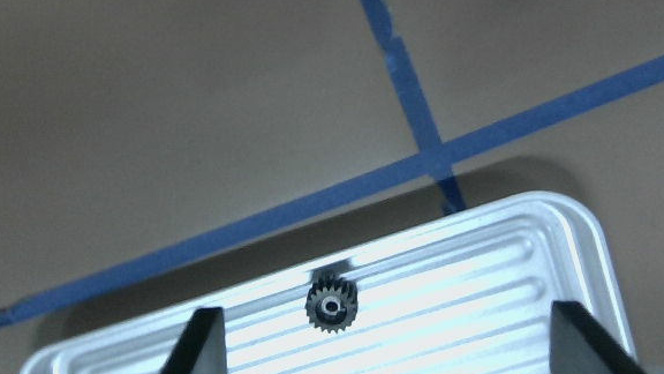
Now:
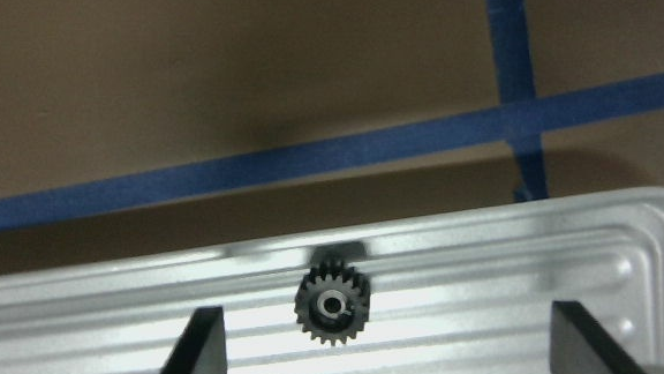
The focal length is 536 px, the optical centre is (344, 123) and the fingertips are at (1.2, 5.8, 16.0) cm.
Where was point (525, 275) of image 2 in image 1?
[461, 261]
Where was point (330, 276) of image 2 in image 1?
[325, 288]
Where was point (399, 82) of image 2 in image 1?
[347, 149]
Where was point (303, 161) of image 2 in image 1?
[293, 212]
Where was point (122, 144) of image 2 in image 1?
[167, 224]
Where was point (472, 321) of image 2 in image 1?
[431, 299]
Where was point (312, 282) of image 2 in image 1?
[314, 294]
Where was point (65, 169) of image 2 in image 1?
[131, 247]
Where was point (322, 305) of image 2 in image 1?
[324, 307]
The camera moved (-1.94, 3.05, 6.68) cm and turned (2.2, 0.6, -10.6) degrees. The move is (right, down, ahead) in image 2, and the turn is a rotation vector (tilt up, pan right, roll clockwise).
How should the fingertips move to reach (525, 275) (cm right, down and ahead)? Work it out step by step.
Same point in image 1: (461, 261)
Lens distortion: small
With the camera's turn undone = (461, 261) rotated by (-2.2, -0.6, 10.6) degrees = (427, 302)
Shift in x = 427 - 525 = -98 px
Pixels from centre = 427 - 344 = 83 px
Depth = (focal length * move right - pixels from centre * move ahead) / shift = (536 * (-1.94) - 83 * 6.68) / (-98) = (-1039.84 - 554.44) / (-98) = -1594.28 / (-98) = 16.3 cm
Right of the camera = (x - centre x) * depth / focal length = (525 - 344) * 16.3 / 536 = 5.5 cm
Down from the camera = (y - centre y) * depth / focal length = (275 - 123) * 16.3 / 536 = 4.6 cm
From the fingertips = (right, down, depth) - fingertips = (5.5, 4.6, 16.3) - (1.2, 5.8, 16.0) = (4.3, -1.2, 0.3) cm
Between the fingers? maybe
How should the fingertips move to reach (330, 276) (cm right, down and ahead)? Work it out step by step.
Same point in image 1: (325, 288)
Lens distortion: small
With the camera's turn undone = (325, 288) rotated by (-2.2, -0.6, 10.6) degrees = (287, 304)
Shift in x = 287 - 330 = -43 px
Pixels from centre = 287 - 344 = -57 px
Depth = (focal length * move right - pixels from centre * move ahead) / shift = (536 * (-1.94) - (-57) * 6.68) / (-43) = (-1039.84 - (-380.76)) / (-43) = -659.08 / (-43) = 15.3 cm
Right of the camera = (x - centre x) * depth / focal length = (330 - 344) * 15.3 / 536 = -0.4 cm
Down from the camera = (y - centre y) * depth / focal length = (276 - 123) * 15.3 / 536 = 4.4 cm
From the fingertips = (right, down, depth) - fingertips = (-0.4, 4.4, 15.3) - (1.2, 5.8, 16.0) = (-1.6, -1.4, -0.7) cm
Between the fingers? maybe
